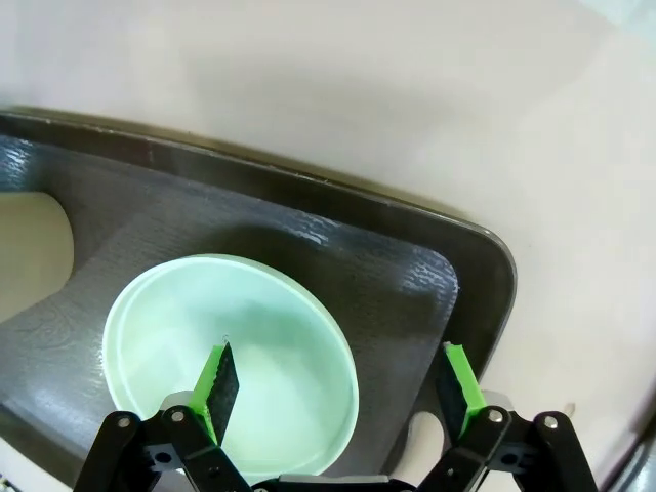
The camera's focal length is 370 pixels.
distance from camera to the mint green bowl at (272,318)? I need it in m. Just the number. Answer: 0.157
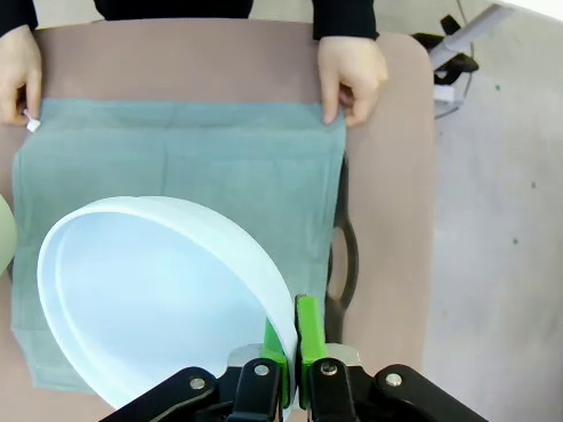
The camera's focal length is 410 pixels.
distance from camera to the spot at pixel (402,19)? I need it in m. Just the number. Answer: 1.392
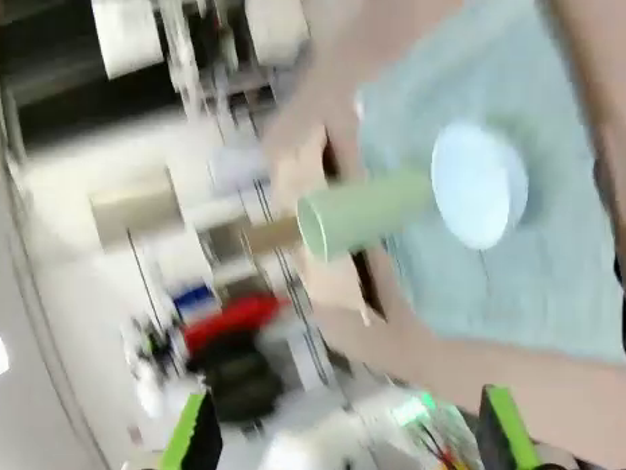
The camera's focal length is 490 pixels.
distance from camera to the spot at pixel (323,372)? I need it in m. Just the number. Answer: 4.584
